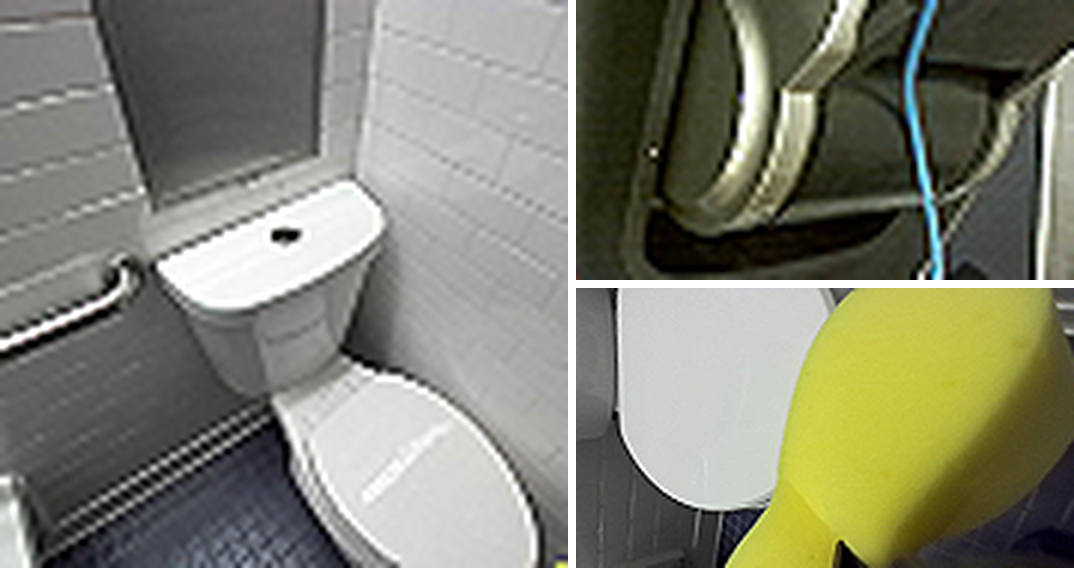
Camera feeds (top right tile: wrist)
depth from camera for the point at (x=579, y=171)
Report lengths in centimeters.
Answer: Estimated at 24.5 cm.
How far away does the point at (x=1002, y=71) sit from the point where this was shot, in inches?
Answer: About 11.6 in from the camera.
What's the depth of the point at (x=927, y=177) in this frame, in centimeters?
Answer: Roughly 26.7 cm.
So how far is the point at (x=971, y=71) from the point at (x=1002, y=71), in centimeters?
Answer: Close to 2.1 cm.
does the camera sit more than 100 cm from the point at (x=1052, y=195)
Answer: yes
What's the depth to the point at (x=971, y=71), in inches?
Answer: 11.2 in.
